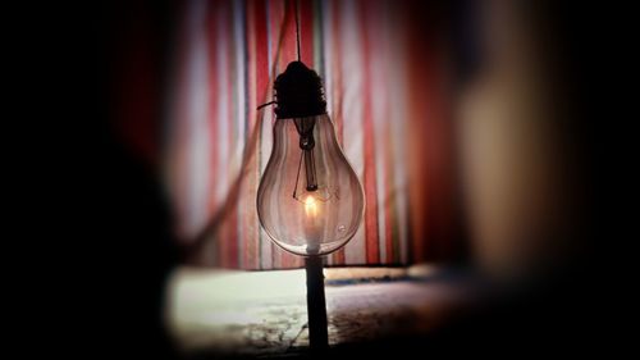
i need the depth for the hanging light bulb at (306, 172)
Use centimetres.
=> The hanging light bulb at (306, 172) sits about 29.8 cm away.
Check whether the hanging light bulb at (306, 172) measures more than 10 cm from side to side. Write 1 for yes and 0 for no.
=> 0
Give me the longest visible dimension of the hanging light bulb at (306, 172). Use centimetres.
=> 11.0 cm end to end.
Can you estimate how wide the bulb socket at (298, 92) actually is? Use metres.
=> 0.028 m wide.
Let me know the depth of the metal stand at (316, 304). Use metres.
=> 0.274 m.
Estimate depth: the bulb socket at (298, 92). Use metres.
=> 0.289 m from the camera.
